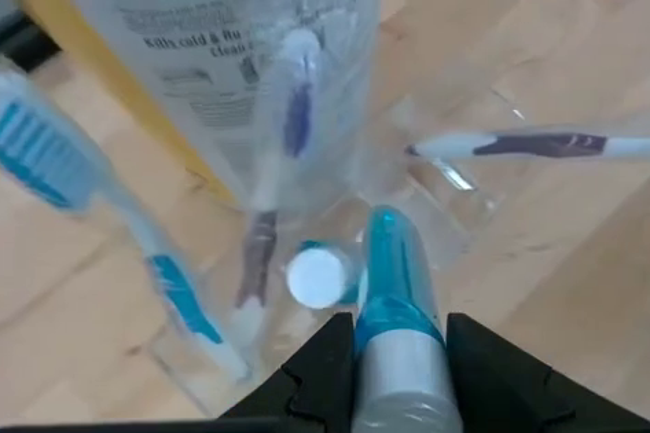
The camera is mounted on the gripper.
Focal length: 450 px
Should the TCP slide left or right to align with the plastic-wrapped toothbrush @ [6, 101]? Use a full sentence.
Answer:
Relative to the gripper, the plastic-wrapped toothbrush @ [6, 101] is on the left.
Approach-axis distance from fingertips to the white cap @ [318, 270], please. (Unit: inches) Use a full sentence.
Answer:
Counting only the direction the gripper points, the white cap @ [318, 270] is ahead of the jaw tips by 2.1 in.
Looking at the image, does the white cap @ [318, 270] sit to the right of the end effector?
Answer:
No
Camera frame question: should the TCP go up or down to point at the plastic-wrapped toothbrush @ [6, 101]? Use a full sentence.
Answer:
As shown by the wrist cam, the gripper reaches the plastic-wrapped toothbrush @ [6, 101] in aim by moving up.
